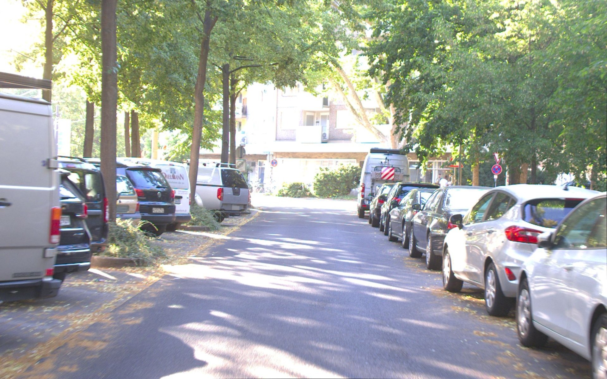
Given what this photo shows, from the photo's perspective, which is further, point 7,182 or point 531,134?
point 531,134

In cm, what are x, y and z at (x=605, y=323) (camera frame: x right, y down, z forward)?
(211, 95, 752)

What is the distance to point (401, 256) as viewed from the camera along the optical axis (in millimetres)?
20554

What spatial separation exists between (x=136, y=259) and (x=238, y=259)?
9.34 ft

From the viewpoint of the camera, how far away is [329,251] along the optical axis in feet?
68.7

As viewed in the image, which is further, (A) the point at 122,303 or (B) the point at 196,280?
(B) the point at 196,280

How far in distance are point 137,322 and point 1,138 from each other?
267 cm

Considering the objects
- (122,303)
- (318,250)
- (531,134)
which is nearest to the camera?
(122,303)

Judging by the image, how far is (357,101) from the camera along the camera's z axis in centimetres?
7309

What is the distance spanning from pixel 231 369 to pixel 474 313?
4593 mm

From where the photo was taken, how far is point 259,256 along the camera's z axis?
19851 millimetres

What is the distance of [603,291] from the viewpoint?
7469 millimetres

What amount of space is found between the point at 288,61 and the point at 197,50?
472 cm

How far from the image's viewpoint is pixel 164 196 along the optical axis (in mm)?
23981

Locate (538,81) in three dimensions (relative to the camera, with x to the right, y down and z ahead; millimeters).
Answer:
(6257, -2753, 28611)

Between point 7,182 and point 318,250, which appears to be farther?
point 318,250

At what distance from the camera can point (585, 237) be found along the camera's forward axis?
8643 millimetres

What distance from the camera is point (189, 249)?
21.1 metres

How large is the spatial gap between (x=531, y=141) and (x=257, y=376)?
70.0 ft

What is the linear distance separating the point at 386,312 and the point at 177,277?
14.6ft

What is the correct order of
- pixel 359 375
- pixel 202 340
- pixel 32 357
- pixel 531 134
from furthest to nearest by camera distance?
1. pixel 531 134
2. pixel 202 340
3. pixel 32 357
4. pixel 359 375

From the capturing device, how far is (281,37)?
1726 inches

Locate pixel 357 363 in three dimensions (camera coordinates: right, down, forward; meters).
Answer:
(0.45, 1.41, 8.63)
